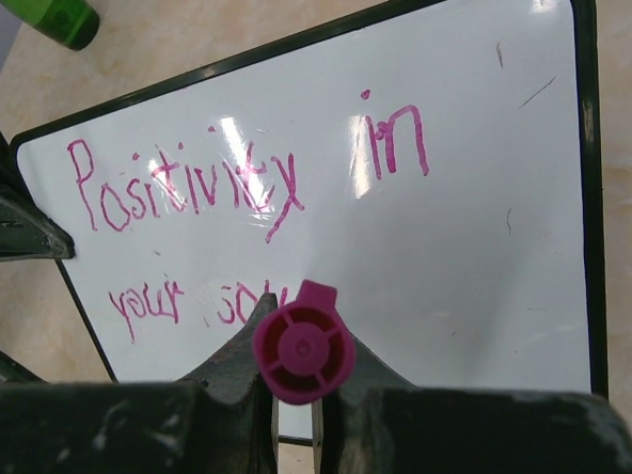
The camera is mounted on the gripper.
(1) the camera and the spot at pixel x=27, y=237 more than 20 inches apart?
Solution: no
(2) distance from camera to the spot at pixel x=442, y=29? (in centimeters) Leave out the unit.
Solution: 14.0
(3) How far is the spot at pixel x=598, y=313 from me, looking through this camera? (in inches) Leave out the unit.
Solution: 6.1
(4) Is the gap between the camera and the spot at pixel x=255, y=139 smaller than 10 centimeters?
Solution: no
